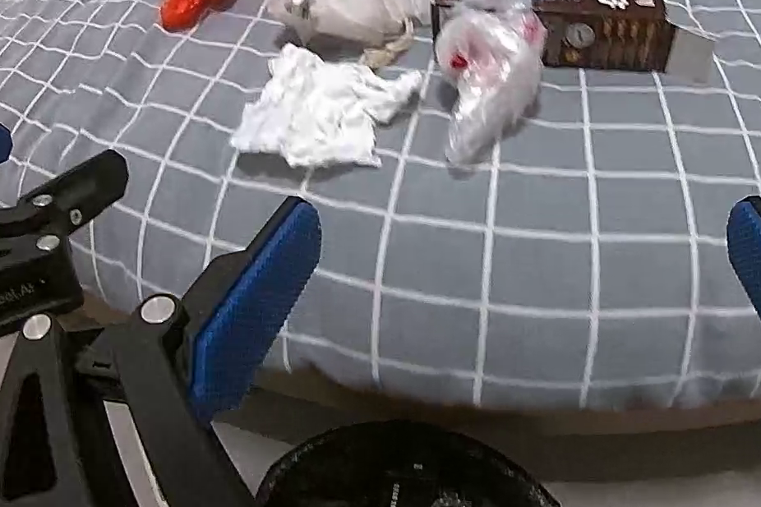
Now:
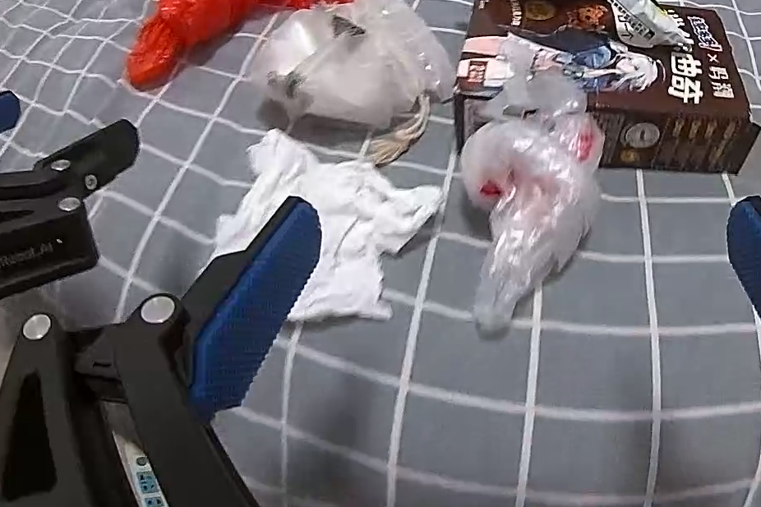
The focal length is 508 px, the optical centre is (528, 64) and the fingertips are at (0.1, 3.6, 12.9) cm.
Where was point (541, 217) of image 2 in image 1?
[495, 75]
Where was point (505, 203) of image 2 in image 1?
[468, 72]
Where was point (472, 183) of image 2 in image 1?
[444, 60]
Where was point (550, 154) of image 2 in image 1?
[501, 31]
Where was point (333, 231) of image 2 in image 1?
[335, 109]
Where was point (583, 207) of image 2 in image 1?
[529, 74]
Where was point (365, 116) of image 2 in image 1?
[363, 33]
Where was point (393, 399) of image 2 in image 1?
[380, 226]
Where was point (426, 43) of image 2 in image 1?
out of view
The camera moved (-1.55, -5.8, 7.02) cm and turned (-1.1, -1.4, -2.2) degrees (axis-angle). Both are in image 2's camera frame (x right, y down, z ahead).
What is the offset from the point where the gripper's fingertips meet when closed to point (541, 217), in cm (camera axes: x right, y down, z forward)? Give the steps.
Match in image 1: (495, 75)
Lens distortion: small
Without the rotation = (495, 75) rotated by (1.1, 1.4, 2.2) degrees = (507, 64)
Parallax in y = 64 − 217 = -153 px
Pixels from centre = 64 − 64 = 0 px
Depth = (focal length × move down − pixels from centre × move ahead) ÷ parallax = (508 × (-5.8) − 0 × 7.02) ÷ (-153) = (-2946.4 − 0) ÷ (-153) = -2946.4 ÷ (-153) = 19.3 cm
Right of the camera ≈ 0.5 cm
Down from the camera ≈ 6.0 cm
From the fingertips = (right, down, depth) − fingertips = (0.5, 6.0, 19.3) − (0.1, 3.6, 12.9) = (0.4, 2.4, 6.4) cm
Is that point where the fingertips would close? no
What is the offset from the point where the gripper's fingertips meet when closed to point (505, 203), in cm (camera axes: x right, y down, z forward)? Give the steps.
Match in image 1: (468, 72)
Lens distortion: small
Without the rotation = (468, 72) rotated by (1.1, 1.4, 2.2) degrees = (480, 60)
Parallax in y = 60 − 203 = -143 px
Pixels from centre = 60 − 64 = -4 px
Depth = (focal length × move down − pixels from centre × move ahead) ÷ parallax = (508 × (-5.8) − (-4) × 7.02) ÷ (-143) = (-2946.4 − (-28.08)) ÷ (-143) = -2918.32 ÷ (-143) = 20.4 cm
Right of the camera = (x − centre x) × depth ÷ focal length = (505 − 528) × 20.4 ÷ 508 = -0.9 cm
Down from the camera = (y − centre y) × depth ÷ focal length = (203 − 64) × 20.4 ÷ 508 = 5.6 cm
From the fingertips = (right, down, depth) − fingertips = (-0.9, 5.6, 20.4) − (0.1, 3.6, 12.9) = (-1.0, 2.0, 7.5) cm
Is that point where the fingertips would close? no
